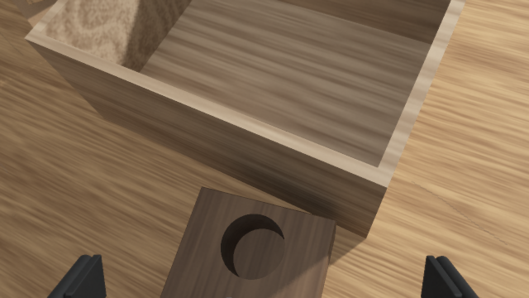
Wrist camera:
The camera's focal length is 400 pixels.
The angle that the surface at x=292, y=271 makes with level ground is 0 degrees.
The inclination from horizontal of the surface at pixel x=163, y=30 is 89 degrees.
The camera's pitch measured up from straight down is 26 degrees.
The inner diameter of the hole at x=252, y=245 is 3 cm.
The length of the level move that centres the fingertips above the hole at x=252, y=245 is 2 cm.
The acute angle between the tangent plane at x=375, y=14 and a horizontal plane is 90 degrees.
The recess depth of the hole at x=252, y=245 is 3 cm.
